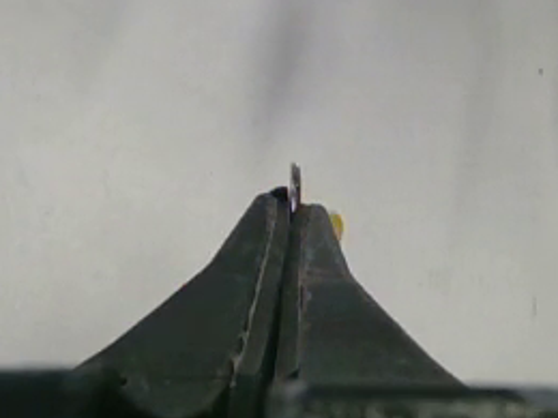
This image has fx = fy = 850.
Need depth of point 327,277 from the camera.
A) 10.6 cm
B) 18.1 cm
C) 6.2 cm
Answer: A)
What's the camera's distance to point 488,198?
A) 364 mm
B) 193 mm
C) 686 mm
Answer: A)
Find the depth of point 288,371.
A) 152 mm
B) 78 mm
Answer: B)
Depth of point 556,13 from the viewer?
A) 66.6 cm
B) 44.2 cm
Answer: B)
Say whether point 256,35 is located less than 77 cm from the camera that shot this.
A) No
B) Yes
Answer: B)
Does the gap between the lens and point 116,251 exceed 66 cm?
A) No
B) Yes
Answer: A)
